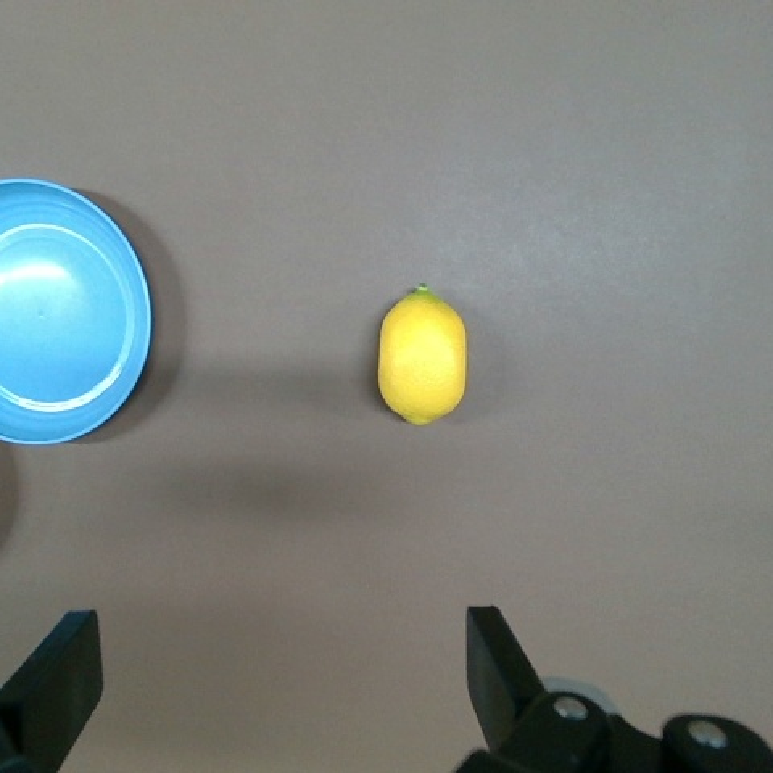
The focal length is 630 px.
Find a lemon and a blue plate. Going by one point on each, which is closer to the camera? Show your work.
Lemon: pixel (424, 330), depth ≈ 39.3 cm
Blue plate: pixel (26, 282), depth ≈ 47.5 cm
Depths: 39.3 < 47.5
Closer: lemon
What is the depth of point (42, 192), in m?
0.45
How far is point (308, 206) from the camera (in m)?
0.45
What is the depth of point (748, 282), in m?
0.41
